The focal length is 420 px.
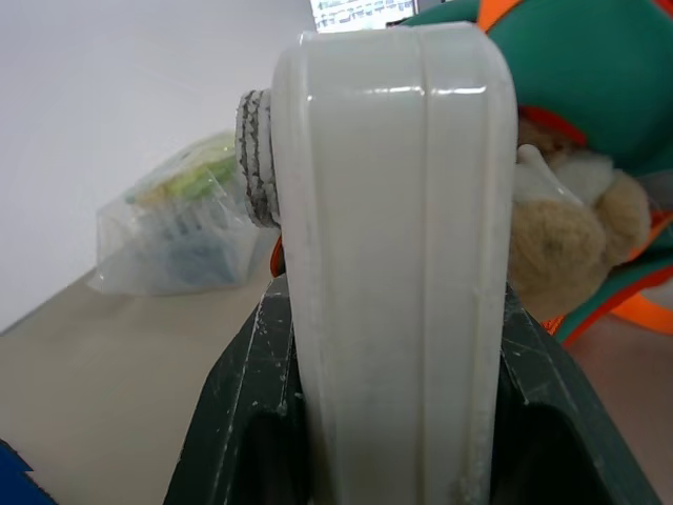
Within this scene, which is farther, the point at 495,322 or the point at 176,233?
the point at 176,233

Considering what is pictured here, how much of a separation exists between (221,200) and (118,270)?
6.21 inches

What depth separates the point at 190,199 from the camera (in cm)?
46.3

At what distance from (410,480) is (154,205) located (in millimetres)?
477

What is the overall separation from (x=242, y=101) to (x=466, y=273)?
0.046 m

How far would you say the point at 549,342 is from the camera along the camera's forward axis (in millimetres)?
63

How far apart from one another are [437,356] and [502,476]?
0.022m

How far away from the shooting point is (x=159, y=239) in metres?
0.482

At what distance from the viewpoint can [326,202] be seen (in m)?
0.056

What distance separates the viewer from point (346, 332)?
56 millimetres

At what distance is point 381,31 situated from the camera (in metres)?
0.062

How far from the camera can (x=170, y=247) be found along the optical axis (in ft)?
1.597

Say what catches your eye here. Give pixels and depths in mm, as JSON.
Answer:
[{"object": "box", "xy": [390, 263], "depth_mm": 55}]

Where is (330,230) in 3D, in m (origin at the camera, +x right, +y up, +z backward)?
(-0.001, 0.003, -0.056)

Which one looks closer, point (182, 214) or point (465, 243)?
point (465, 243)

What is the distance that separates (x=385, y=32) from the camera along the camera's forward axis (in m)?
0.061

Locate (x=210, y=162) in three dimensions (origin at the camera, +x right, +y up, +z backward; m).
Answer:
(-0.148, 0.108, -0.487)
